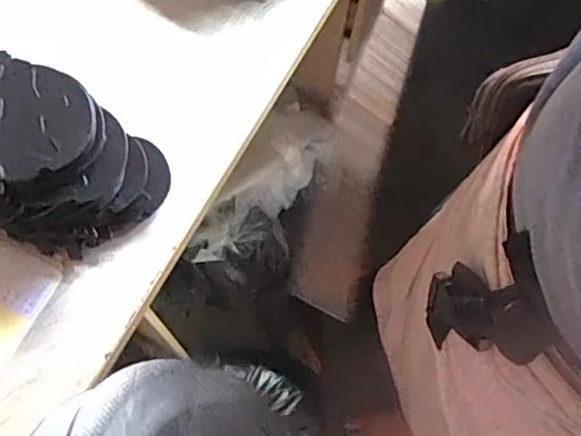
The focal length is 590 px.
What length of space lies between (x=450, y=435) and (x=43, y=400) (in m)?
0.40

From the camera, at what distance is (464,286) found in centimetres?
42.2

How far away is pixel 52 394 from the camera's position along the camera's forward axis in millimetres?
489

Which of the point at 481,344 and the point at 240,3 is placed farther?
the point at 240,3

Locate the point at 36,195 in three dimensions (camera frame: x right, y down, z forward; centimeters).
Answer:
(-18.8, -1.7, 42.9)

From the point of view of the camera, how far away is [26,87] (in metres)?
0.43

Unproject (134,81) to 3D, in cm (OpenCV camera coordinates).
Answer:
(-25.2, -21.9, 95.4)

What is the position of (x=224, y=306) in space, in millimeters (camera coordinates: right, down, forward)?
(-135, 179, 1184)

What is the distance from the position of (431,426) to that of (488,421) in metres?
0.16

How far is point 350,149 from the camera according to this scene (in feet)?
3.92

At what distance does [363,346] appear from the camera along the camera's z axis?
1.27m

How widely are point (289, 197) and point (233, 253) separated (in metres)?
0.15

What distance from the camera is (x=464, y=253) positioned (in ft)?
1.44

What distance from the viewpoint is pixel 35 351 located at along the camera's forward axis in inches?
19.70

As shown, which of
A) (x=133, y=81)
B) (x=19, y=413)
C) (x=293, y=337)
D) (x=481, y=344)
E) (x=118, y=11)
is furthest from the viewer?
(x=293, y=337)

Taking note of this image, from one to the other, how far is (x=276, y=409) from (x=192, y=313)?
0.855 ft

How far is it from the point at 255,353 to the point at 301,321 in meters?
0.12

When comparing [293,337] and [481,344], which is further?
[293,337]

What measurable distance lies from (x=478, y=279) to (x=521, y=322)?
0.181 feet

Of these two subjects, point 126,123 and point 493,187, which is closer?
point 493,187

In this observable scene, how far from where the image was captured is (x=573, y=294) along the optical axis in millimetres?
310

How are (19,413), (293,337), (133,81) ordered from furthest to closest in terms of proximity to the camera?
1. (293,337)
2. (133,81)
3. (19,413)

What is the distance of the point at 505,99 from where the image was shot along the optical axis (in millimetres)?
456
